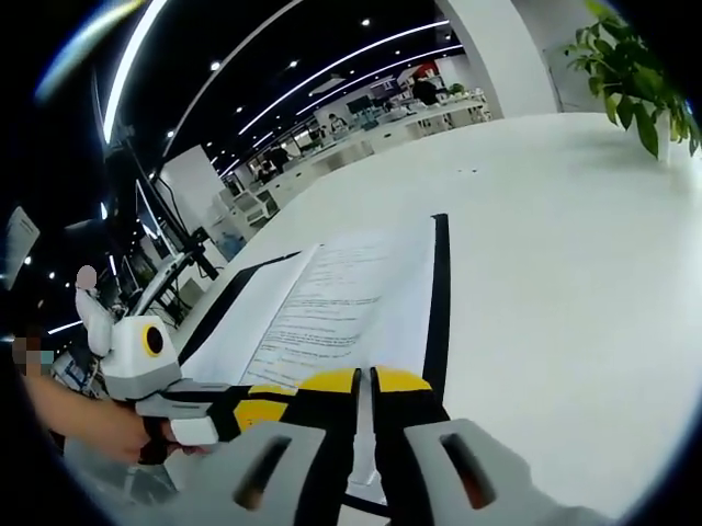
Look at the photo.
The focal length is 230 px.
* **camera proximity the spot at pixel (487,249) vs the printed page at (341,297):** The spot at pixel (487,249).
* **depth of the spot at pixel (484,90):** 181 cm.
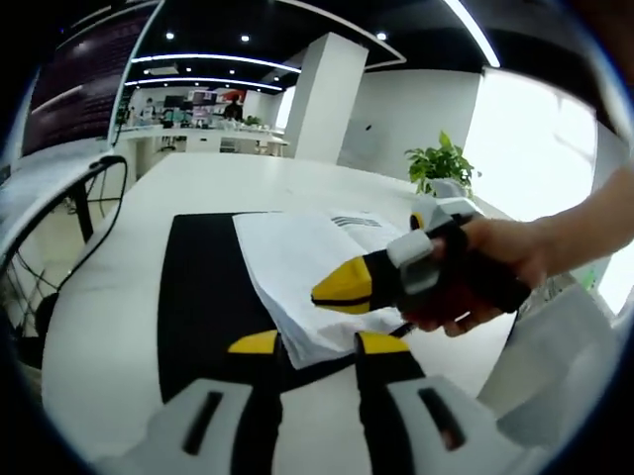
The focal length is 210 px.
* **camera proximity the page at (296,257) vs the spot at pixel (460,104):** The page at (296,257).
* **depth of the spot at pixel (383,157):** 305 cm.
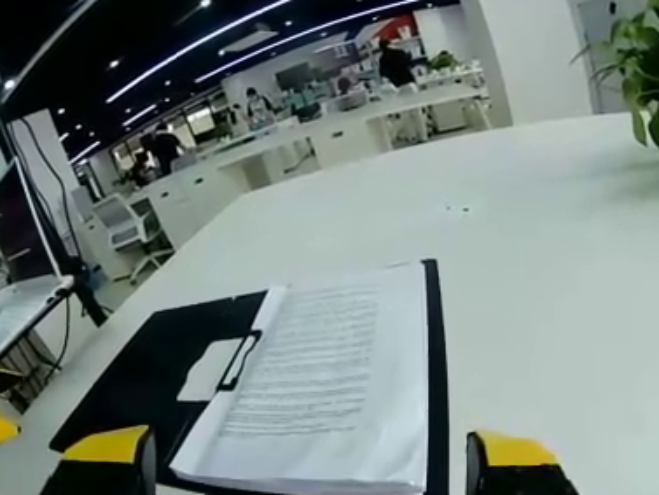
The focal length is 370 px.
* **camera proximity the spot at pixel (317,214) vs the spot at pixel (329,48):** The spot at pixel (317,214).
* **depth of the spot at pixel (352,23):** 575 cm.
